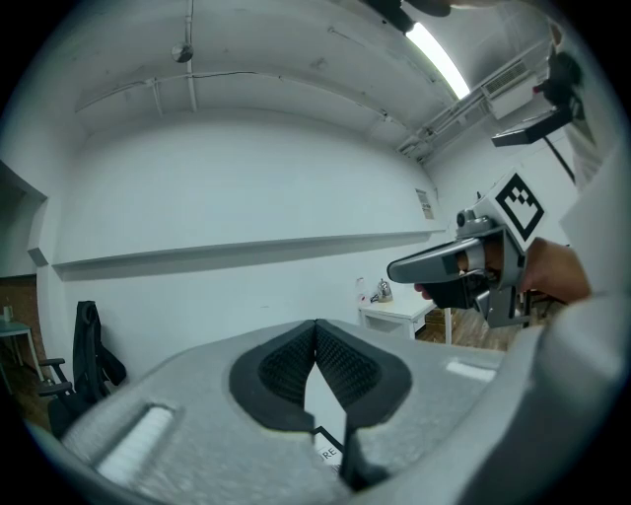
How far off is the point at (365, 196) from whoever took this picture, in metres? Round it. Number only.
1.49

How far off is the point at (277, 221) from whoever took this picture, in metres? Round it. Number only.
1.08

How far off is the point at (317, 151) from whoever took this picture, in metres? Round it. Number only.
1.38

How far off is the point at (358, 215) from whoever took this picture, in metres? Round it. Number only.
1.39

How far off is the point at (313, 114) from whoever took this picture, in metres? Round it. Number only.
1.40

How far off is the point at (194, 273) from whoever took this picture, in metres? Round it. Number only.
0.91

